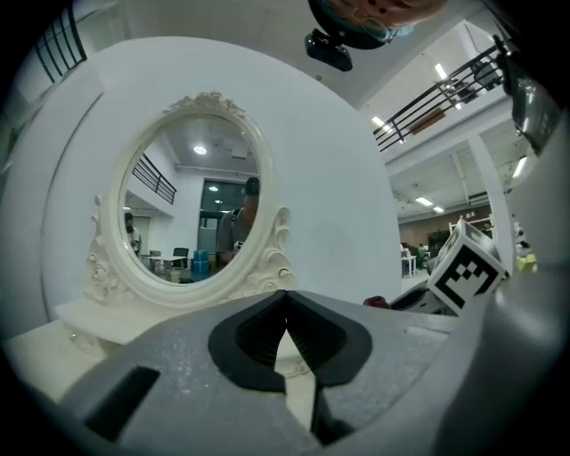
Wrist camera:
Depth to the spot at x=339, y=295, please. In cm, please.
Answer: 43.9 cm
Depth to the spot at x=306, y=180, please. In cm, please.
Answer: 46.0 cm
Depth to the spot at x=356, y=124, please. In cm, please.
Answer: 74.3 cm
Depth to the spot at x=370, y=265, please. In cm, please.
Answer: 52.7 cm
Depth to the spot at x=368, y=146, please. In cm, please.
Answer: 72.5 cm
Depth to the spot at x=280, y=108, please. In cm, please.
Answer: 48.3 cm
